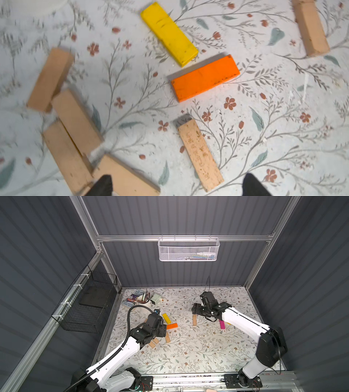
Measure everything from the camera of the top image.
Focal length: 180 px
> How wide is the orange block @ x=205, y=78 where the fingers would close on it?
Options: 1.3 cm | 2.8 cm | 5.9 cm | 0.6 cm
2.8 cm
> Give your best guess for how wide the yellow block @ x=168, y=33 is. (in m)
0.031 m
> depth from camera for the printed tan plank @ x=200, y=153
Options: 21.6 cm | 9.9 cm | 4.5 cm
21.6 cm
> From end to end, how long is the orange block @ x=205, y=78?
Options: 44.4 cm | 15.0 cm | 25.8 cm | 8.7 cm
8.7 cm
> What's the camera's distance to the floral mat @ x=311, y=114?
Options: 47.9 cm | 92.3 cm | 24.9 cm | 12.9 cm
24.9 cm
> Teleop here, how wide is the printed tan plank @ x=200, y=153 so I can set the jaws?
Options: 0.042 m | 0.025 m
0.025 m
